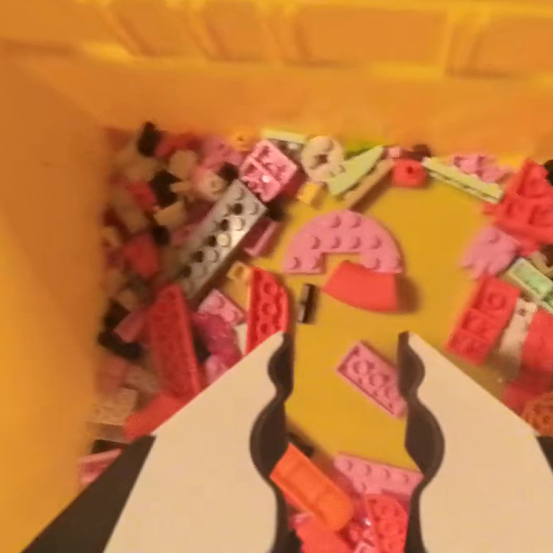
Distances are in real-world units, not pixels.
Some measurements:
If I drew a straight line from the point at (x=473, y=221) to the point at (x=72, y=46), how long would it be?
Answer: 5.7 in
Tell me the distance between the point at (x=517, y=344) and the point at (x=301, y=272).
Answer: 3.6 in
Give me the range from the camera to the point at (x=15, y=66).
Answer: 7.2 in
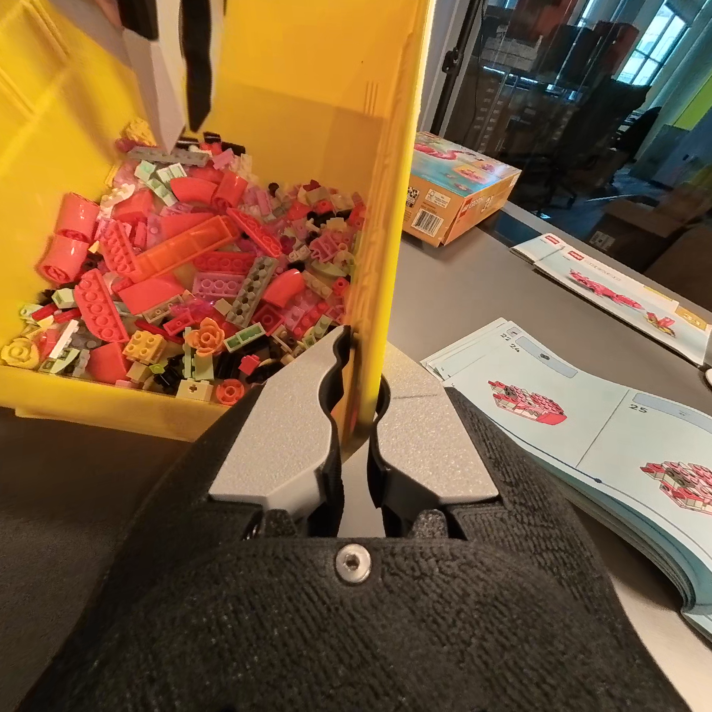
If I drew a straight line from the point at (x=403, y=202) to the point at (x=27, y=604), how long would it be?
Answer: 8.3 in
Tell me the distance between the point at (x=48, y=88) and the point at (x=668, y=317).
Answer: 23.2 in
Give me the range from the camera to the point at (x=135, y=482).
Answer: 5.8 in
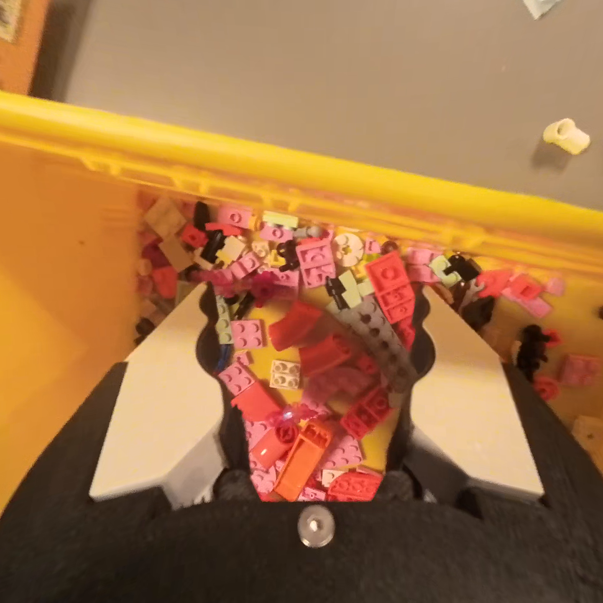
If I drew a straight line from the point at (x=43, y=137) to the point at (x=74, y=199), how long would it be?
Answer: 2.8 in
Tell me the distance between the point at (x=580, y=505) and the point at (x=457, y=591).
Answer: 1.3 in
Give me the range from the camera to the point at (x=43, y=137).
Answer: 2.6 in
